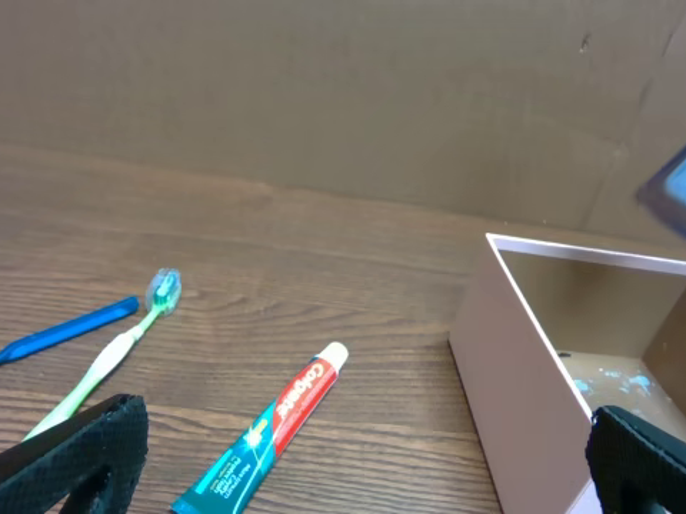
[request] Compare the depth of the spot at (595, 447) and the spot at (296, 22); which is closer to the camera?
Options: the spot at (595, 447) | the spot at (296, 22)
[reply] the spot at (595, 447)
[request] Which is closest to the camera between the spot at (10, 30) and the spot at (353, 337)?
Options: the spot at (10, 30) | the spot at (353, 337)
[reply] the spot at (353, 337)
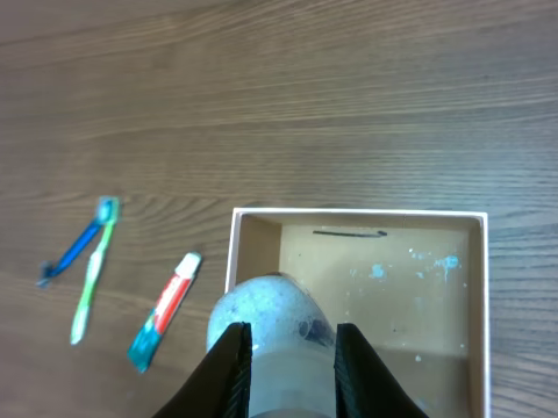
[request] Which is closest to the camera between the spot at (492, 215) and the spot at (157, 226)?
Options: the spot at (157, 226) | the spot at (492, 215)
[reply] the spot at (492, 215)
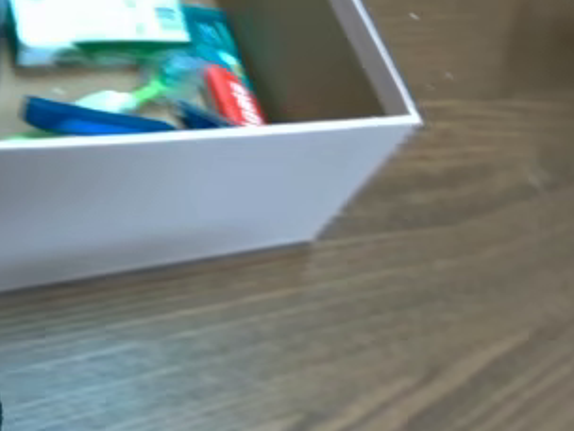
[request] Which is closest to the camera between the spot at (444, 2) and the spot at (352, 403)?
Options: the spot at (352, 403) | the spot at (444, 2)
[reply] the spot at (352, 403)
